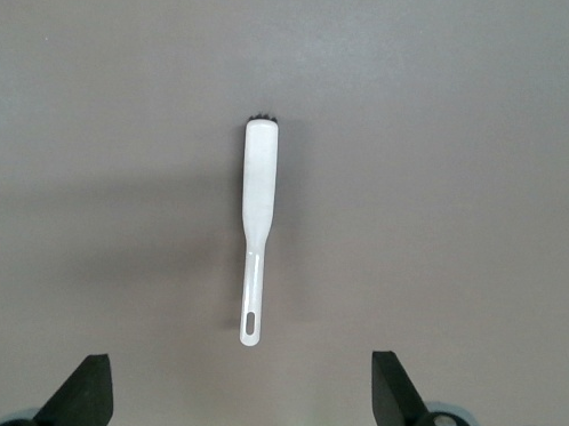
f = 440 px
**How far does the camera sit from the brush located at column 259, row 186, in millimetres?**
542

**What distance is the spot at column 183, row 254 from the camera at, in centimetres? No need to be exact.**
60

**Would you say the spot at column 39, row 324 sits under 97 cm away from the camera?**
yep

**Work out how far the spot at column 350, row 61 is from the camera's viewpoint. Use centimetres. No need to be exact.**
55

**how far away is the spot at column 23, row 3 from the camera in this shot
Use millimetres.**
515

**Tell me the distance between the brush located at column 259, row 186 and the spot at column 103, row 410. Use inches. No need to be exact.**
16

